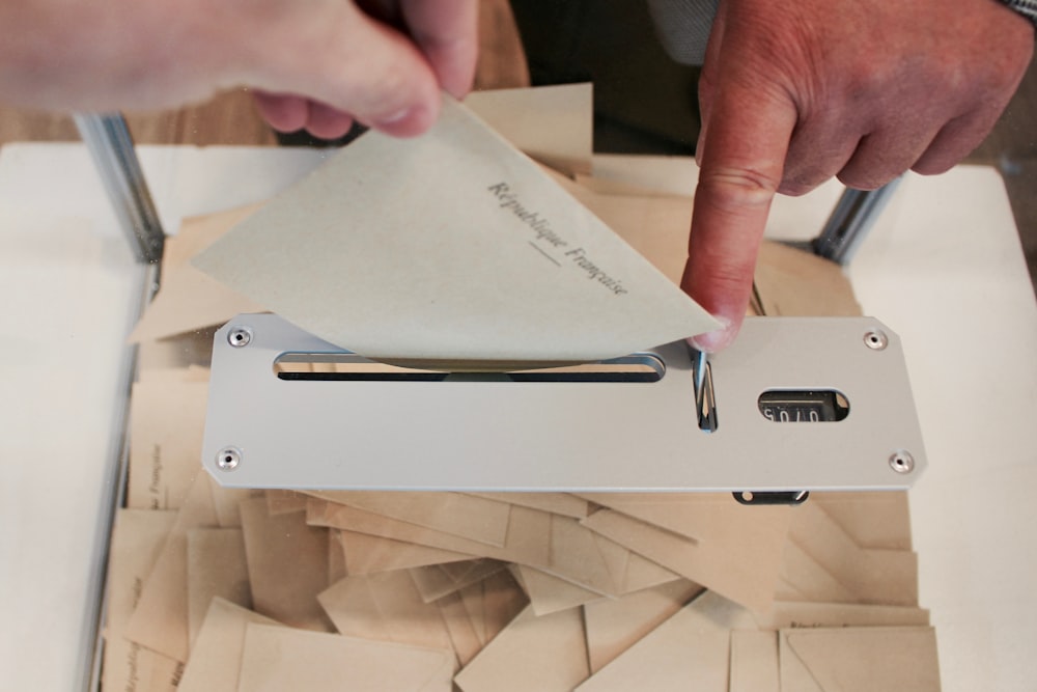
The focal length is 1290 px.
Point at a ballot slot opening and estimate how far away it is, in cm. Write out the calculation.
Location: (411, 374)
Opposite edges: (274, 370), (663, 370)
Size in the image = 663 - 274 = 389 px
True size: about 14.5 cm
Distance = focal length * true size / size in the image = 1290 * 14.5 / 389 = 48.1 cm
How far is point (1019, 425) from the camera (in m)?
0.568
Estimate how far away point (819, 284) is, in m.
0.595
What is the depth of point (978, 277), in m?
0.617
